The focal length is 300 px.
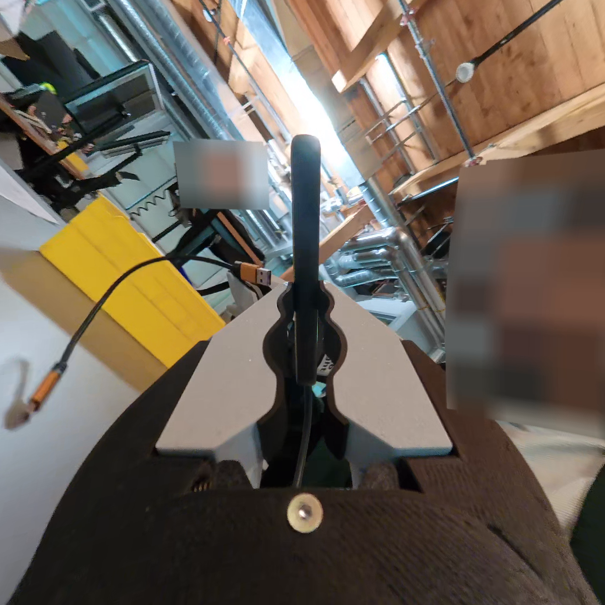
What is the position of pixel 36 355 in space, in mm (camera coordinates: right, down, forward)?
(-188, 38, 214)

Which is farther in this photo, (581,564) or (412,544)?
(581,564)

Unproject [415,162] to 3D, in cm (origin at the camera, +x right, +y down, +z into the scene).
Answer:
(126.1, -155.0, 331.1)

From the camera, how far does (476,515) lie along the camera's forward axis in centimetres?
5.1

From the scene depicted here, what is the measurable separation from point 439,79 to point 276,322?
8.421ft

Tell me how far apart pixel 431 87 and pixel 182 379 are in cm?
340.7

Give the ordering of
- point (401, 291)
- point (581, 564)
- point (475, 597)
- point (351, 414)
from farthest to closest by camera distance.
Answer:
point (401, 291) > point (581, 564) > point (351, 414) > point (475, 597)

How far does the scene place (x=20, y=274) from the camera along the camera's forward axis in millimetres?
292

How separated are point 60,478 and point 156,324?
29.3cm

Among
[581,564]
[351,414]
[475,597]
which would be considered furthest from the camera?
[581,564]

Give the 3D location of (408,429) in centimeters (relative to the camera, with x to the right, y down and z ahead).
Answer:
(2.4, 2.9, 6.7)

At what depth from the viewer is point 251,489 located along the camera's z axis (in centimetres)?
5.3

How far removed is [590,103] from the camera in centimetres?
169.0

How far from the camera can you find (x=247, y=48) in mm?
3841

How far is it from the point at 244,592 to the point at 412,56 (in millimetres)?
3495

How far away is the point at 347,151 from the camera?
2729 millimetres

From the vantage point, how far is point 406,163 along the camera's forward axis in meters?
3.415

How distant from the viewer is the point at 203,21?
14.883 feet

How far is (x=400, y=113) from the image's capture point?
119.80 inches

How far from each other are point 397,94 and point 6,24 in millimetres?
3420

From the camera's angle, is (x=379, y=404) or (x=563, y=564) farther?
(x=379, y=404)

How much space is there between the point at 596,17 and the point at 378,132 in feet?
6.114

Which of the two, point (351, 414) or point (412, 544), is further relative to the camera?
point (351, 414)
